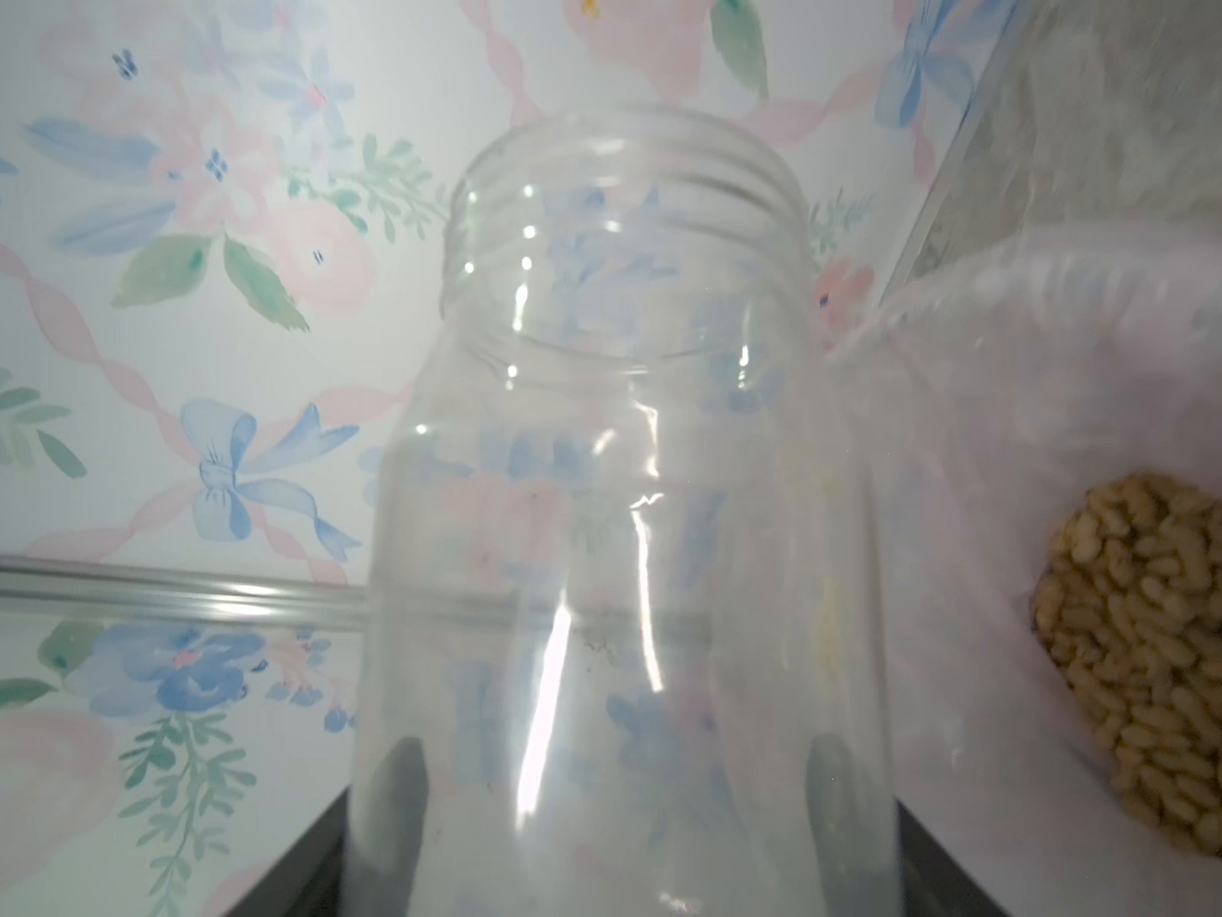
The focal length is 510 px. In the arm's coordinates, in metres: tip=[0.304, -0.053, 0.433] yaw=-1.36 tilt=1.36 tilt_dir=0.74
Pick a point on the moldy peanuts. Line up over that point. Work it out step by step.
Moldy peanuts: pixel (1202, 676)
Where the gripper would land: (617, 757)
Error right in the image ≈ -0.066 m (measured parallel to the ground, though from here the point appears right of the landing spot)
Error up in the image ≈ 0.049 m
Image right, in the arm's axes = (cos(yaw), sin(yaw)) = (cos(-1.36), sin(-1.36)) = (0.209, -0.978)
Image up, in the arm's axes = (-sin(yaw), cos(yaw)) = (0.978, 0.209)
Move = error right · image right + error up · image up = -0.066 · (0.209, -0.978) + 0.049 · (0.978, 0.209) = (0.034, 0.075) m
Goal = tip + move = (0.304, -0.053) + (0.034, 0.075) = (0.338, 0.022) m
Distance to move = √(0.034² + 0.075²) = 0.082 m
Lined up before the move (within 0.02 m)? 0.082 ≥ 0.02, so no
